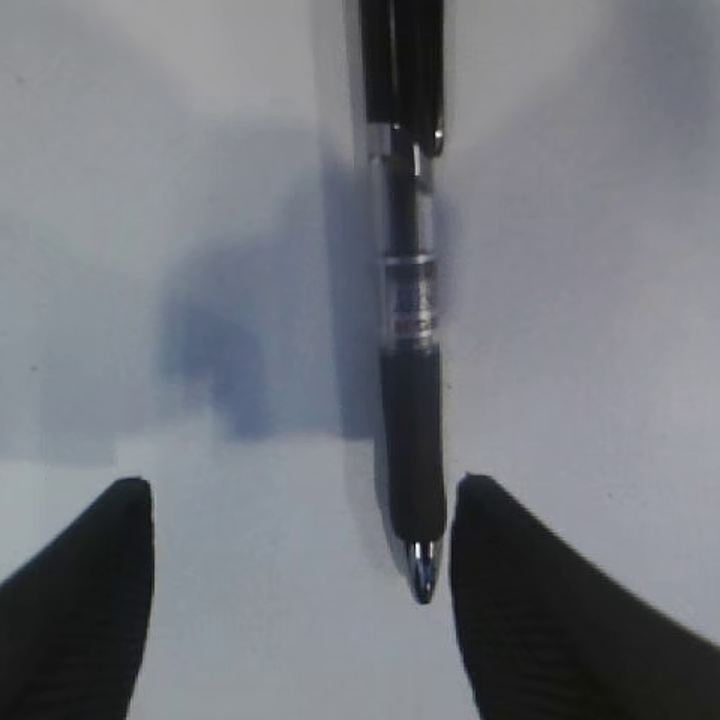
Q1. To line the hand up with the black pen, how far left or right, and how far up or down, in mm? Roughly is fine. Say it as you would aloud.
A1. sixteen millimetres right; seventy-six millimetres up

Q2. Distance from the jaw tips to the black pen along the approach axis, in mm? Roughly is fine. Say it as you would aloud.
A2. thirty-five millimetres

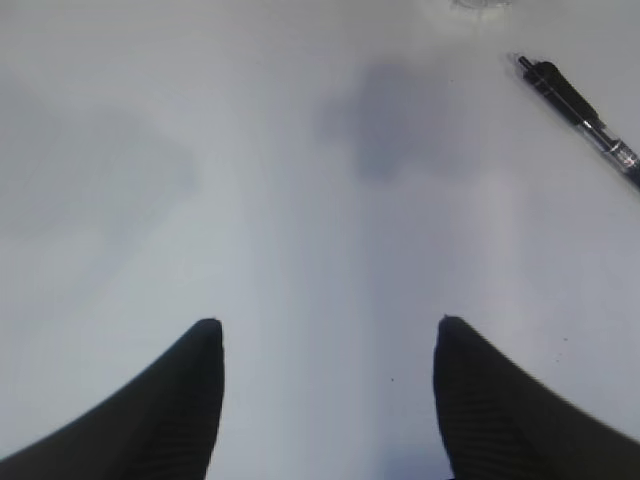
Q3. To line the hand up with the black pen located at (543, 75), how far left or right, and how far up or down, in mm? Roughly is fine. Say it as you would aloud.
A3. one hundred twenty-four millimetres right; fifty millimetres up

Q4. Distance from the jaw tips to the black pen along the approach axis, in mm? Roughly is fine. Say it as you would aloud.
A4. one hundred ninety-four millimetres

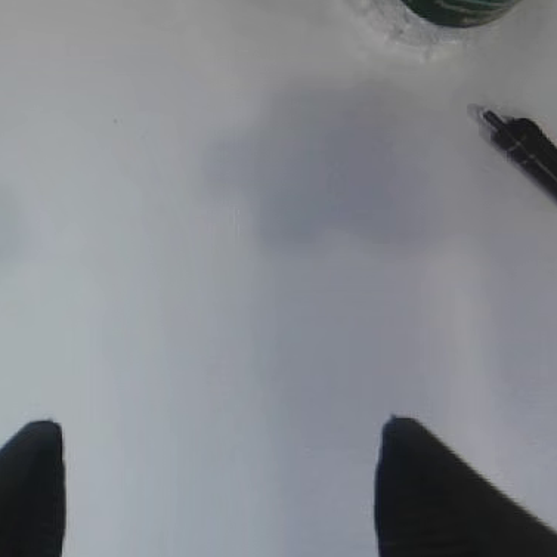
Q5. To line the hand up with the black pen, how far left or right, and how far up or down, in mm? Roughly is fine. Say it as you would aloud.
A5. one hundred twenty-two millimetres right; twenty-two millimetres up

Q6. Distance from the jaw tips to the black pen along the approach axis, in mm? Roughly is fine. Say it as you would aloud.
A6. one hundred ninety-seven millimetres

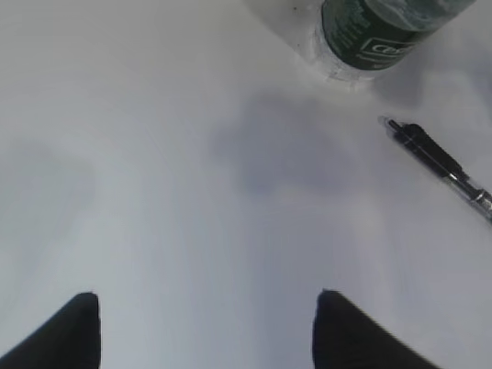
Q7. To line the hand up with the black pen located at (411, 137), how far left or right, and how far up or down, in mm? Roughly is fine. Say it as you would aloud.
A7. one hundred thirty-seven millimetres right; seven millimetres up

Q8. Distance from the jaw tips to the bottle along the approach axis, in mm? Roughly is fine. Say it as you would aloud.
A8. one hundred seventy-five millimetres

